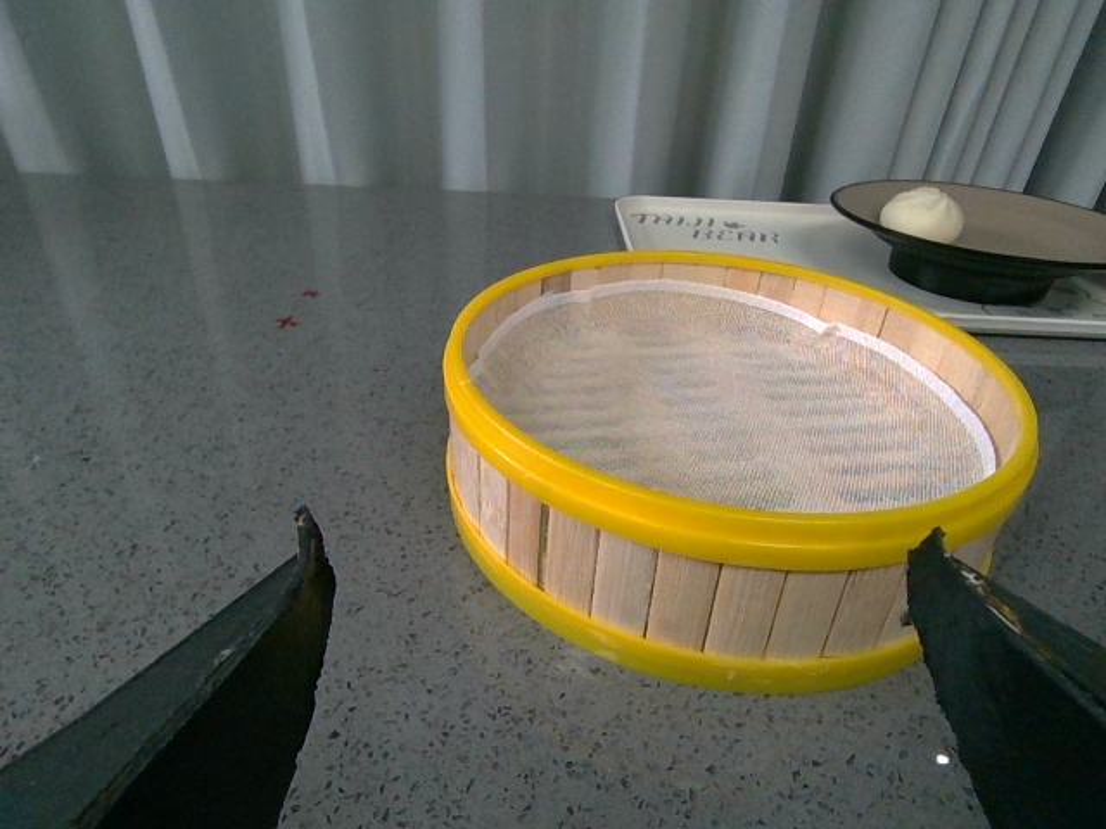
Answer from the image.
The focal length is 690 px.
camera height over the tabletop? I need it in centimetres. ~17.7 centimetres
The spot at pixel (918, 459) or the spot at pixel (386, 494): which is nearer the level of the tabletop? The spot at pixel (386, 494)
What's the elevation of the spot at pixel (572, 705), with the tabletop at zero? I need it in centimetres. ~0.0 centimetres
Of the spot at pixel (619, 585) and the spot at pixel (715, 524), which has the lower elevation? The spot at pixel (619, 585)
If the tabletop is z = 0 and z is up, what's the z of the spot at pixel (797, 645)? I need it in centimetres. ~2.1 centimetres
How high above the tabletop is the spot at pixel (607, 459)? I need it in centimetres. ~2.8 centimetres
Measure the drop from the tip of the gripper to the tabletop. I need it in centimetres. ~10.6 centimetres
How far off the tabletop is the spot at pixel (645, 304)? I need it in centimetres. ~4.4 centimetres
